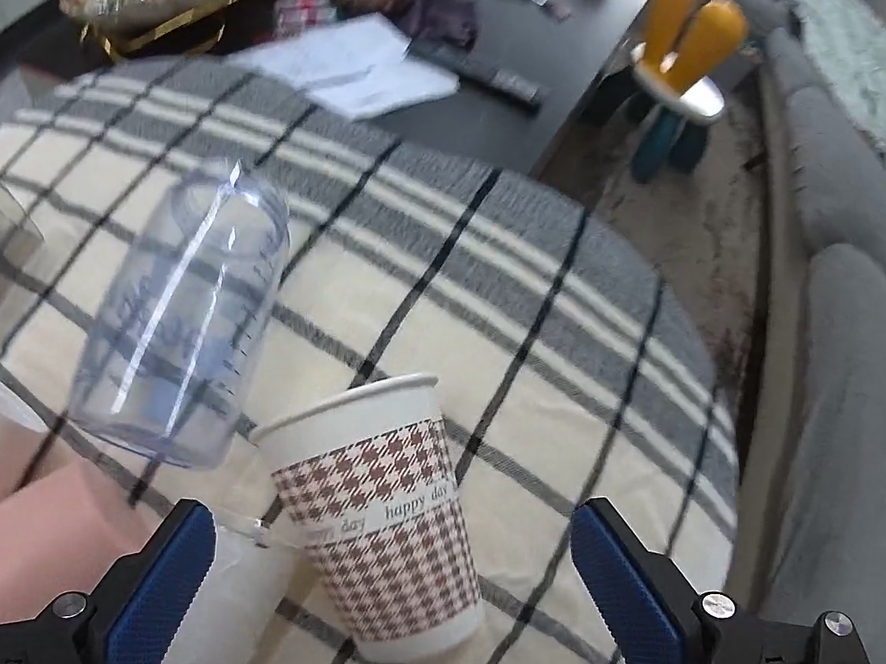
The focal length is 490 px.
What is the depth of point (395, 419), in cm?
15.0
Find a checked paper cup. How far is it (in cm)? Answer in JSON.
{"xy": [359, 464], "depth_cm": 14.5}
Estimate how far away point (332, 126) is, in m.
0.274
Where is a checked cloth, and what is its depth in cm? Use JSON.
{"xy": [578, 379], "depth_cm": 23.4}
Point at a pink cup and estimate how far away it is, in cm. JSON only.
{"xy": [58, 532], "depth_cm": 13.0}
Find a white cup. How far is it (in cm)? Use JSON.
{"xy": [224, 624], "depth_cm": 14.8}
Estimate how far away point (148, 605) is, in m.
0.072
